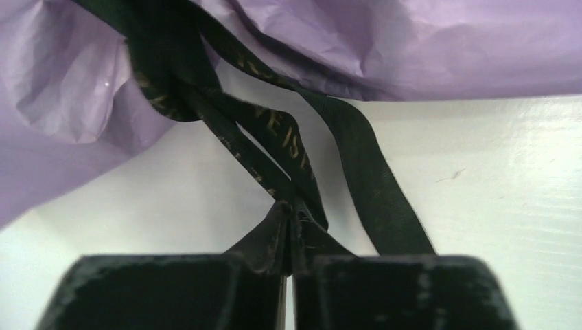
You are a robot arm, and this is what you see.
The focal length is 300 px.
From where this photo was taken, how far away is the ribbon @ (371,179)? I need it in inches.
5.4
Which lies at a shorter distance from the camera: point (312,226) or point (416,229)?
point (312,226)
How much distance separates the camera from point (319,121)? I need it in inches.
5.8
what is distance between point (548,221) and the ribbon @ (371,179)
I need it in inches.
2.9
